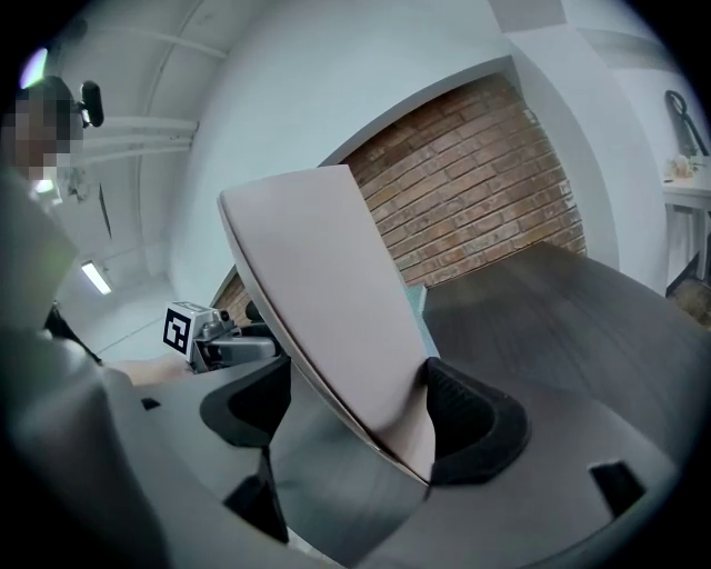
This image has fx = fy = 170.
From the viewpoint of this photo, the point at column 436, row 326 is 43.7 centimeters away.
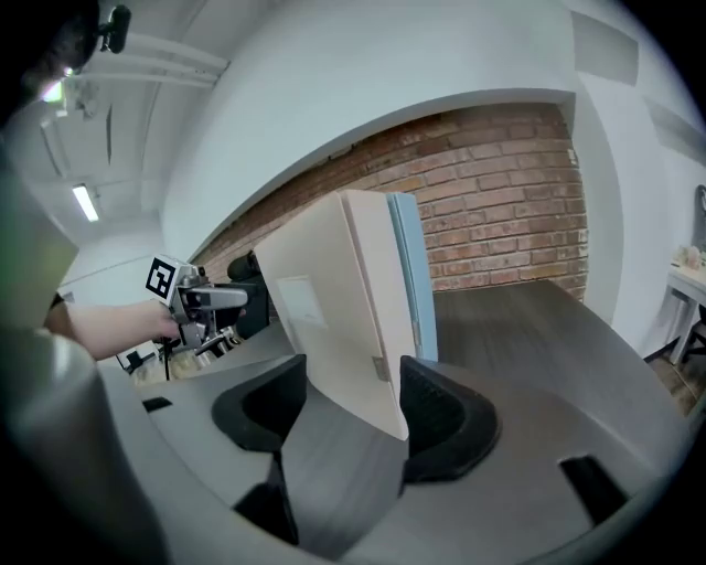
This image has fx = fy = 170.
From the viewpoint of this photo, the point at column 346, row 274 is 13.4 centimeters away.
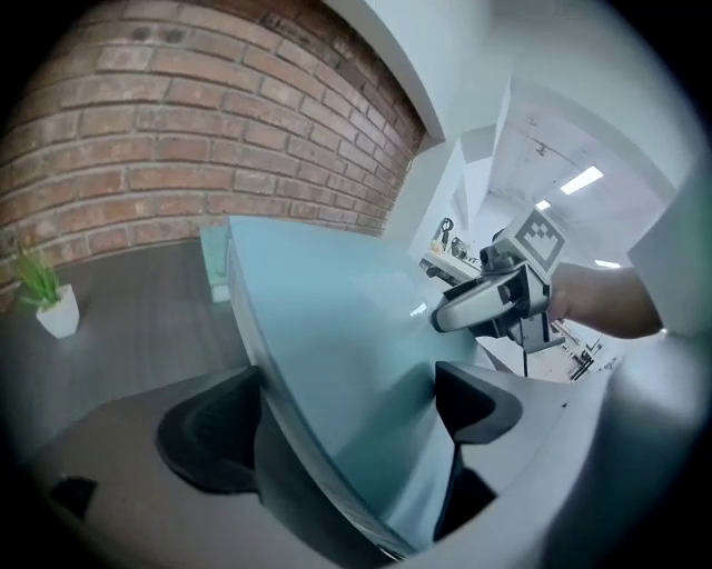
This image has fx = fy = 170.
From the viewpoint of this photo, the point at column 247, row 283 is 9.5 centimeters away.
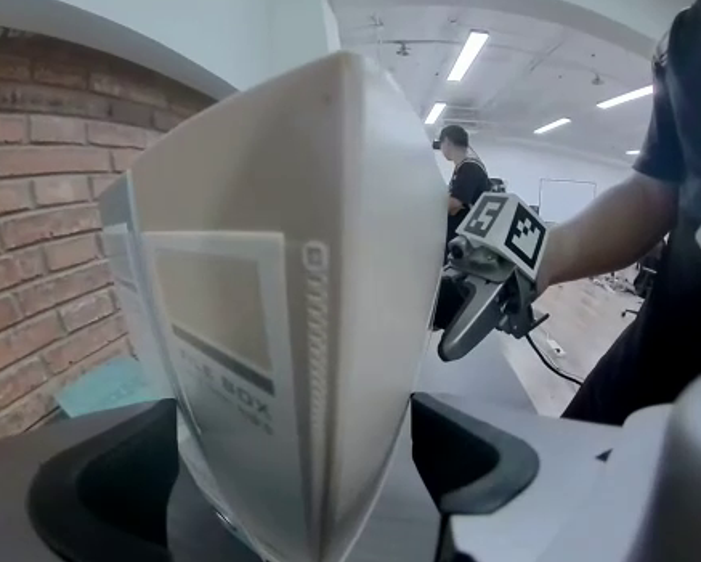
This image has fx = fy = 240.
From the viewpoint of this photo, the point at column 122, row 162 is 34.4 centimeters away.
